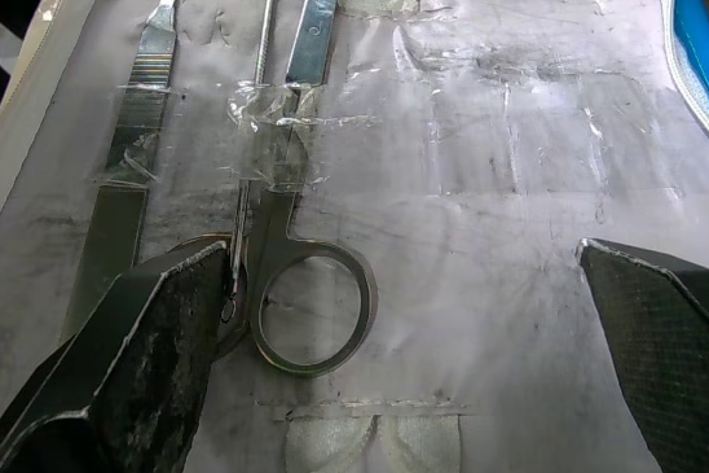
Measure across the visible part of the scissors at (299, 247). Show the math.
Real size ≈ 2.9 cm
Edges: (230, 239), (362, 256)
Size in pixels = √((362 - 230)² + (256 - 239)²) = 133 px
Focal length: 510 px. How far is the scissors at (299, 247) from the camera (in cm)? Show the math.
Depth = focal length × real size / size in pixels = 510 × 2.9 / 133 = 11.1 cm
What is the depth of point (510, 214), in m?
0.12
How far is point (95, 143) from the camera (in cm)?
12.2
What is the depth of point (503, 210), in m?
0.12
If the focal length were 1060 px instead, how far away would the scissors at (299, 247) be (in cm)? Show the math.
Depth = focal length × real size / size in pixels = 1060 × 2.9 / 133 = 23.1 cm
